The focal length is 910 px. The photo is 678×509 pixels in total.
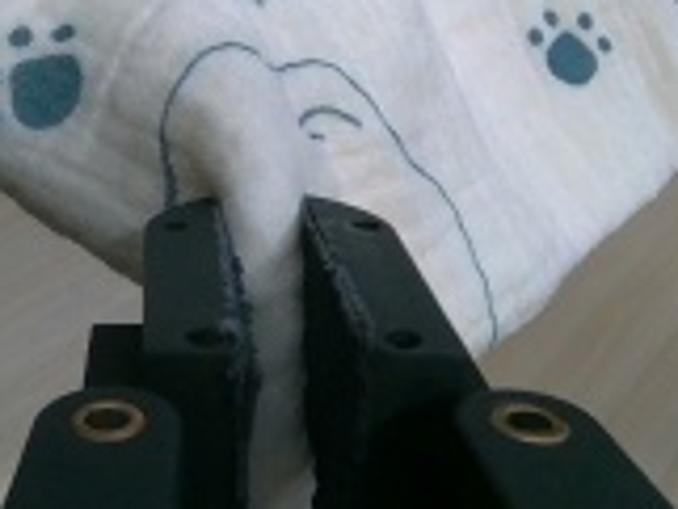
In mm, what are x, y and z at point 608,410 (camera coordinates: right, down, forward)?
(104, 61, 387)

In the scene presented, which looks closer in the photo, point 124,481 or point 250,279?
point 124,481

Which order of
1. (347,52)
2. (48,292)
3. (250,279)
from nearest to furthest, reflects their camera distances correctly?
(250,279) < (347,52) < (48,292)

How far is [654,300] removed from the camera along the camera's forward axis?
1.416 ft

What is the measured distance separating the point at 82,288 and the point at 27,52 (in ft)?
0.77

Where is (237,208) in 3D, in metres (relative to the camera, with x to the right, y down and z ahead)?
(-0.011, -0.005, 0.099)

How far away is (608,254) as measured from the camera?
43.8 cm

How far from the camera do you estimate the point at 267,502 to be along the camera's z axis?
9.8cm

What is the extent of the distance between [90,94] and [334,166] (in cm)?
3.1

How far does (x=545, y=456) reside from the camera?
0.07m

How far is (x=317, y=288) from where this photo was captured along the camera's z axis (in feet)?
0.31

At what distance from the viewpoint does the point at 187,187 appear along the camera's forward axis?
10.6 centimetres

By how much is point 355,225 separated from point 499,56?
0.261 feet

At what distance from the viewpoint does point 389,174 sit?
12.6 cm

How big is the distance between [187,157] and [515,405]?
47 mm

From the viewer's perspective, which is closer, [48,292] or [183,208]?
[183,208]

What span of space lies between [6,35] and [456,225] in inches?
2.76

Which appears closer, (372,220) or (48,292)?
(372,220)

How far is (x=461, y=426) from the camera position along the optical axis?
73 mm

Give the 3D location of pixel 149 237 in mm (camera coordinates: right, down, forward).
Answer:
(-20, -2, 95)

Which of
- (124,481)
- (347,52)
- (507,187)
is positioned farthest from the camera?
(507,187)

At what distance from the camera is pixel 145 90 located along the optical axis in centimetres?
10.4
